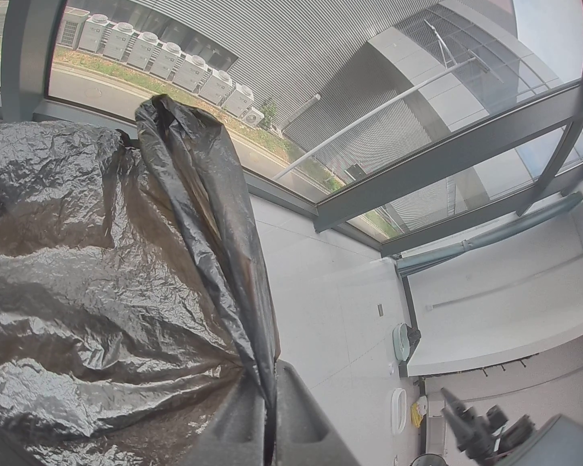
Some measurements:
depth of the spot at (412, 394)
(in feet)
~6.6 ft
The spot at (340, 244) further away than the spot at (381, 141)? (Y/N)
Y
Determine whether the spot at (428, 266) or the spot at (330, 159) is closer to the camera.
The spot at (330, 159)
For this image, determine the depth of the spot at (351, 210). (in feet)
~4.0 ft
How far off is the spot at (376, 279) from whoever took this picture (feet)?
~6.5 ft
